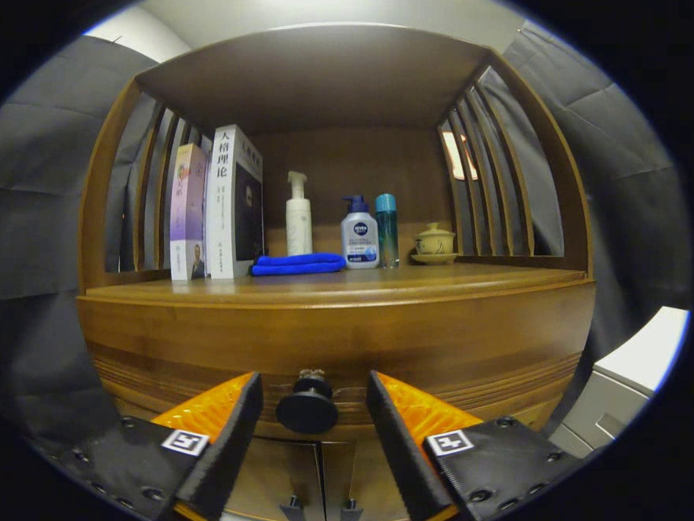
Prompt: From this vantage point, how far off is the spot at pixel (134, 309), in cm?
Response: ~16.6 centimeters.

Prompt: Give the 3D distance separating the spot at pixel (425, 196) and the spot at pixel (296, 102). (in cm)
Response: ~35.5 centimeters.

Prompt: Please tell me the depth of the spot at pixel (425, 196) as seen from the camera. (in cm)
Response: ~53.6 centimeters.

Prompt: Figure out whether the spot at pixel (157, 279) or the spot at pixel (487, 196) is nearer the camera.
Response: The spot at pixel (157, 279).

